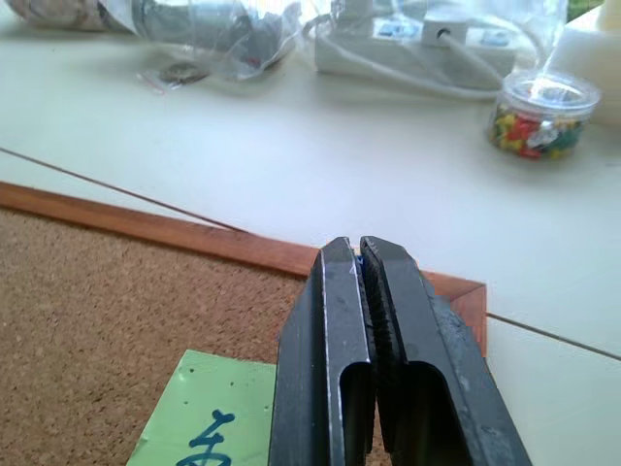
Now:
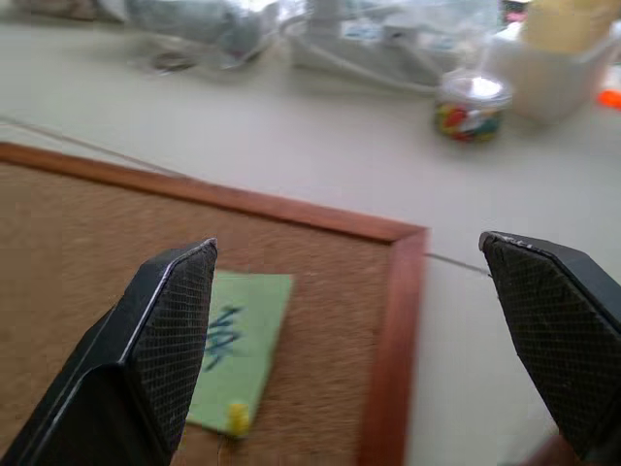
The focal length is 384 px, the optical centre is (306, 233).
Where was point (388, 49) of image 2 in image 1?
[431, 49]
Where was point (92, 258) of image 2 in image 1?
[49, 334]
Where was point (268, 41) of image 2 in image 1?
[289, 45]
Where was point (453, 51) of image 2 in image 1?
[510, 48]
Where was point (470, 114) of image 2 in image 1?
[539, 125]
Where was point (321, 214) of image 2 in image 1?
hidden
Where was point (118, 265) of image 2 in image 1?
[80, 345]
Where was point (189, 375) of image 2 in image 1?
on the gripper
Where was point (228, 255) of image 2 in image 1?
[223, 328]
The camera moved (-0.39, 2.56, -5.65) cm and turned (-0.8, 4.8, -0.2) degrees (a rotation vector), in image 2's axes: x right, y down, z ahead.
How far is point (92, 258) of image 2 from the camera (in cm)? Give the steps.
Match in image 1: (49, 334)
Lens distortion: small
Corrected for the turn = (49, 334) rotated by (0.8, -4.8, 0.2) degrees = (0, 333)
Parallax in x = 0 - 92 = -92 px
Pixels from centre = 0 - 306 = -306 px
Depth = (focal length × move right - pixels from centre × move ahead) / parallax = (384 × (-0.39) - (-306) × (-5.65)) / (-92) = (-149.76 - 1728.9) / (-92) = -1878.66 / (-92) = 20.4 cm
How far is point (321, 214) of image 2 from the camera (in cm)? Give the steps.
Match in image 1: hidden, so can't triangulate
Depth by eye ≈ 23.2 cm
